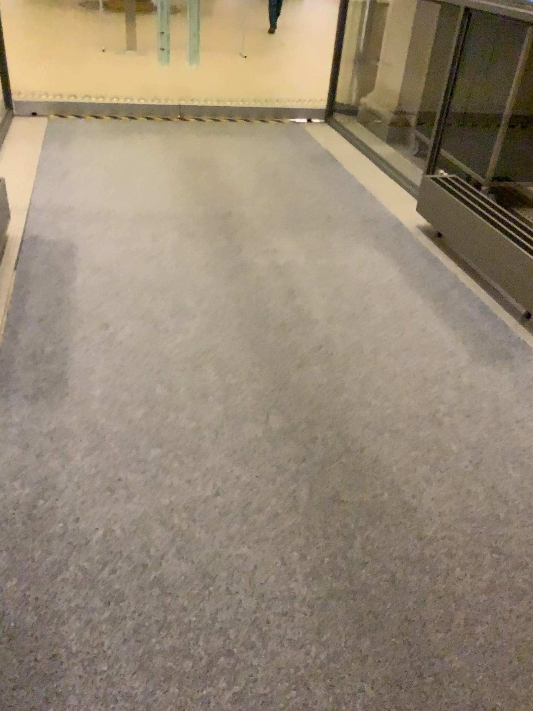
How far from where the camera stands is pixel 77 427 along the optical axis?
1909mm

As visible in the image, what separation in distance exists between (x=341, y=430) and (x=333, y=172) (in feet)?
9.07

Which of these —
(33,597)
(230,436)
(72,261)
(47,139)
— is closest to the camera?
(33,597)

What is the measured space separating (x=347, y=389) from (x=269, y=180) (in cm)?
225

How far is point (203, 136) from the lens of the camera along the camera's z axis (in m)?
4.78

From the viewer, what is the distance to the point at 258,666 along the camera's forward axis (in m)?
1.32

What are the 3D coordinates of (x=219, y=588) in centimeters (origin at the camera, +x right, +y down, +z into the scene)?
(-11, 60, 148)

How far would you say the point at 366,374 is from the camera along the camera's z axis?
227 cm

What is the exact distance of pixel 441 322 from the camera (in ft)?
8.65

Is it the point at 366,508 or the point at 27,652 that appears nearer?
the point at 27,652

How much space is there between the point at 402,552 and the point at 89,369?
1.25 metres

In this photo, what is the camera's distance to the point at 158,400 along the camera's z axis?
6.74ft

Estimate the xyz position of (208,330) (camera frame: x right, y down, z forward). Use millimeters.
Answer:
(-236, -71, 2451)

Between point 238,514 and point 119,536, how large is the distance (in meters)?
0.33

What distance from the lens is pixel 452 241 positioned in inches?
125

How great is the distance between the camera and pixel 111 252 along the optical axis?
116 inches

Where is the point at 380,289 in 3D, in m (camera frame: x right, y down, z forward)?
(0.55, -0.28, 2.86)

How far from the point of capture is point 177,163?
415cm

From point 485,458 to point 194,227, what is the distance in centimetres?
201

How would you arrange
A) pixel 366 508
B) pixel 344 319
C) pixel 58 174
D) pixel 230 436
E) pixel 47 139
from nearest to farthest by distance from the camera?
pixel 366 508 < pixel 230 436 < pixel 344 319 < pixel 58 174 < pixel 47 139

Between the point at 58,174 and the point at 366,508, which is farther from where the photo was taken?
the point at 58,174

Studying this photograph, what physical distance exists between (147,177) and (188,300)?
1.58 m

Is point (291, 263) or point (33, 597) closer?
point (33, 597)
